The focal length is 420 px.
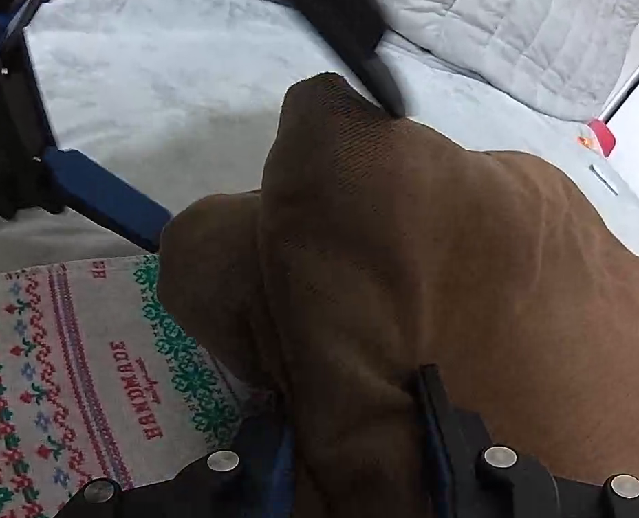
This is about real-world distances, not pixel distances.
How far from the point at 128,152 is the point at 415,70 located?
455 millimetres

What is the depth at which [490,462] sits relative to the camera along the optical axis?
7.1 cm

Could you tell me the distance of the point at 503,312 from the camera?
12.8 cm

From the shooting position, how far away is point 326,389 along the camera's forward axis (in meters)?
0.100

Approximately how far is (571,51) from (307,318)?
3.208ft

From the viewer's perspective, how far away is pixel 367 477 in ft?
0.298

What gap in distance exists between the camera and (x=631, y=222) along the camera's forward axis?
721mm

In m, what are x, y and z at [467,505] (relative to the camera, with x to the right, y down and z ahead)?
(0.026, 0.046, 0.066)

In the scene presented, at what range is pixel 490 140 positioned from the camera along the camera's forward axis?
1.753ft

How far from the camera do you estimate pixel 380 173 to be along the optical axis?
0.107m

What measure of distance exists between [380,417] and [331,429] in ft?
0.040

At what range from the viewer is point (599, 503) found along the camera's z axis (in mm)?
59

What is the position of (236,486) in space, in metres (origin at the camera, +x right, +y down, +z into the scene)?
(-0.017, 0.043, 0.072)

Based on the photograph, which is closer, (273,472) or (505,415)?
(273,472)

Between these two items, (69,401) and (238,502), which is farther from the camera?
(69,401)

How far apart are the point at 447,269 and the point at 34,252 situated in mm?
147

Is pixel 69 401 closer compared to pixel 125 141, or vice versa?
pixel 69 401

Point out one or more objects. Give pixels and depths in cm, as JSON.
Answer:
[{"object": "grey bed", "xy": [169, 63], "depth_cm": 27.9}, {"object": "brown garment", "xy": [451, 283], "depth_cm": 12.2}]
